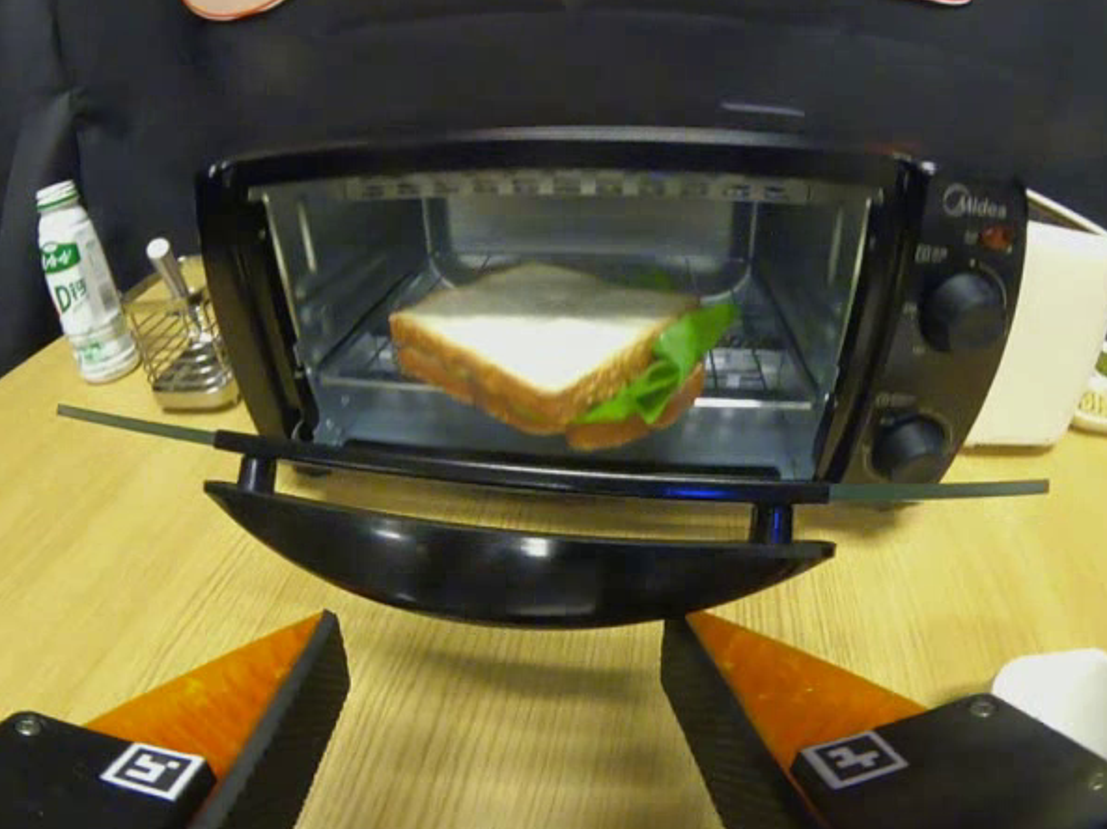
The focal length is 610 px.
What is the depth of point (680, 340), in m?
0.22
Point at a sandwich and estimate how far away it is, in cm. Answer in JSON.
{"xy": [572, 351], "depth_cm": 21.7}
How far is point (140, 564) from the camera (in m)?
0.26
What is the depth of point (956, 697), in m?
0.15
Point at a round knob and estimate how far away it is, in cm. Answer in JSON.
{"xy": [962, 309], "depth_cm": 16.1}
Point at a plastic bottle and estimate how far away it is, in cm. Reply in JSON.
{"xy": [81, 281], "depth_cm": 38.7}
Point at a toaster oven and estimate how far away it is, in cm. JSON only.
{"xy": [844, 243], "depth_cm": 20.0}
